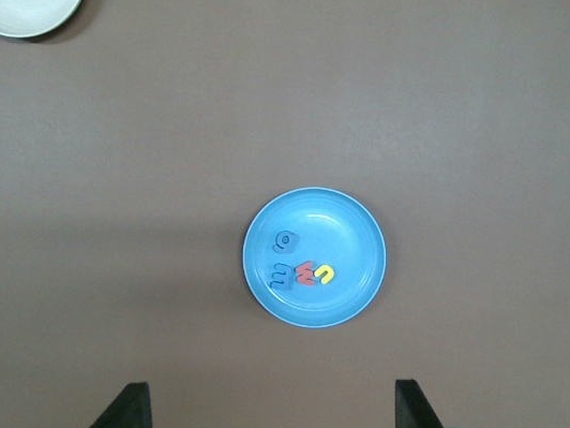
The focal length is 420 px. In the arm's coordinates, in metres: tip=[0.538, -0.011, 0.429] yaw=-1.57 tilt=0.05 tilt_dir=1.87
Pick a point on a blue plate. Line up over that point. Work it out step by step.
Blue plate: pixel (314, 254)
Spot straight below the gripper: (306, 238)
Gap right in the image: about 0.011 m
Gap up in the image: about -0.024 m
Image right, in the arm's axes = (cos(yaw), sin(yaw)) = (cos(-1.57), sin(-1.57)) = (0.001, -1.000)
Image up, in the arm's axes = (-sin(yaw), cos(yaw)) = (1.000, 0.001)
Move = gap right * image right + gap up * image up = 0.011 * (0.001, -1.000) + (-0.024) * (1.000, 0.001) = (-0.024, -0.011) m
New position = tip + move = (0.538, -0.011) + (-0.024, -0.011) = (0.514, -0.022) m
Length of the move = sqrt((-0.024)^2 + (-0.011)^2) = 0.026 m
Lined up before the move (within 0.02 m)? 0.026 >= 0.02, so no
